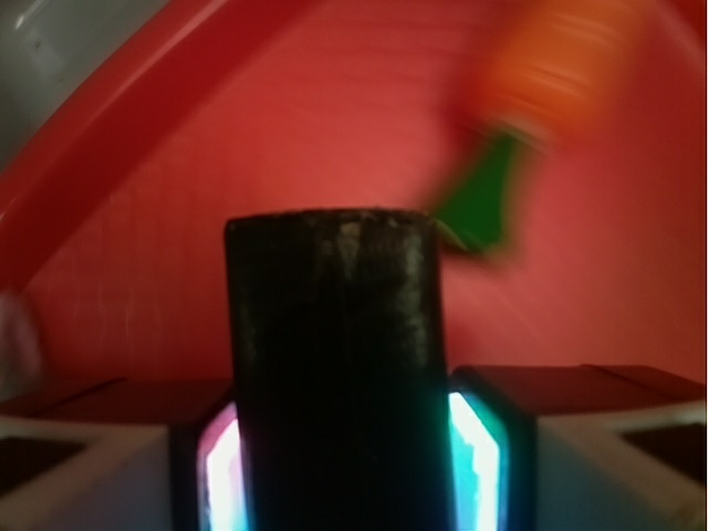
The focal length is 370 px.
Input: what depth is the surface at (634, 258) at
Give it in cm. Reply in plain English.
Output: It's 11.3 cm away.
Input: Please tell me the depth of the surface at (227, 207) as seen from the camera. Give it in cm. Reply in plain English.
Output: Around 11.1 cm.
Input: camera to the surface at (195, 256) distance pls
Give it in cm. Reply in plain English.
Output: Close to 11.0 cm.
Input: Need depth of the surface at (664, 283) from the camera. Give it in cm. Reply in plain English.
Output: Somewhere near 11.3 cm.
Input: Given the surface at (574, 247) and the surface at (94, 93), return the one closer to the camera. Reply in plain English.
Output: The surface at (94, 93) sits closer.
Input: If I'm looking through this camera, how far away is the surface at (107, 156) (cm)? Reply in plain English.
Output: Looks like 10.2 cm.
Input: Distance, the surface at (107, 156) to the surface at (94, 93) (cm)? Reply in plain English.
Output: My estimate is 1.8 cm.
